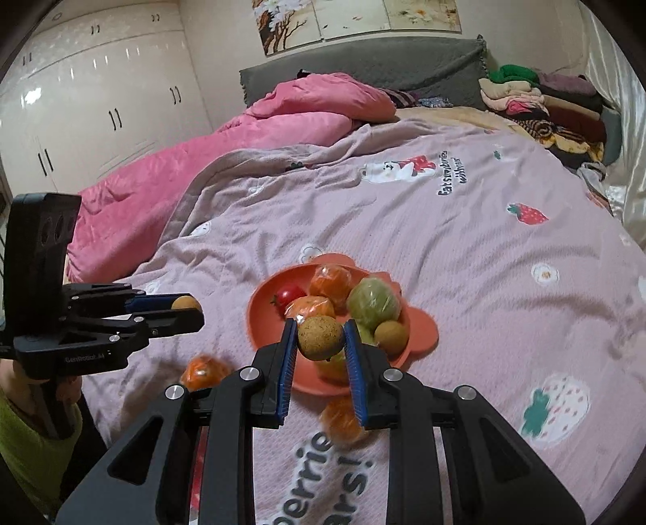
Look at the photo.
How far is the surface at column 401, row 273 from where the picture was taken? 245 mm
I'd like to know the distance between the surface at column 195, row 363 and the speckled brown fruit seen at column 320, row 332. 137 mm
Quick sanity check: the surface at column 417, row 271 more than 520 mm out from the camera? no
